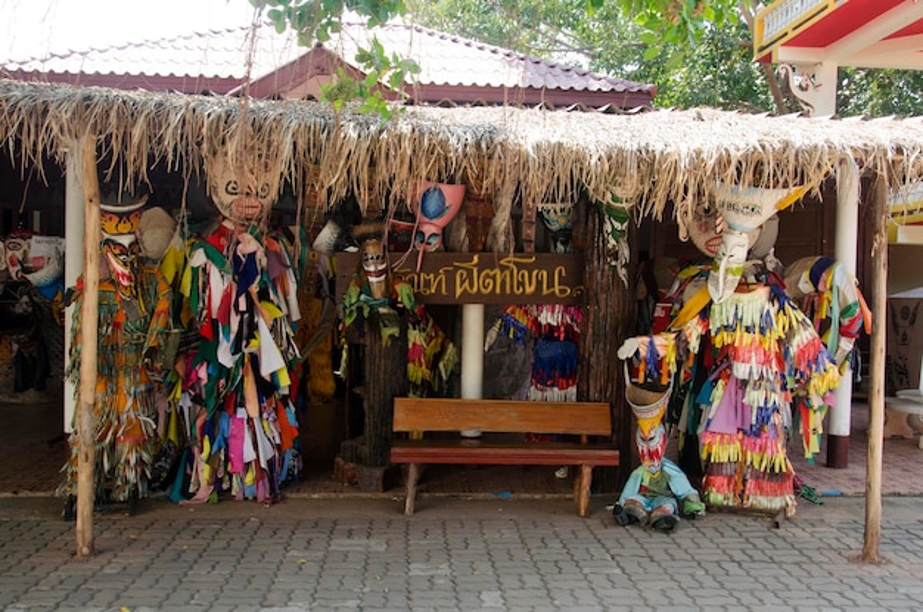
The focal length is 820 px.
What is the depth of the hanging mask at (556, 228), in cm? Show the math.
Opposite edges: (555, 204), (555, 252)
Actual size ≈ 34.2 cm
Size in pixels = 252 − 204 = 48 px
Depth = focal length × actual size ÷ size in pixels = 820 × 34.2 ÷ 48 = 584.3 cm
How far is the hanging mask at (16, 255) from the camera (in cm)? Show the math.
Opposite edges: (16, 231), (13, 279)
Actual size ≈ 37.5 cm
Size in pixels = √((16 − 13)² + (279 − 231)²) = 48 px
Depth = focal length × actual size ÷ size in pixels = 820 × 37.5 ÷ 48 = 640.6 cm
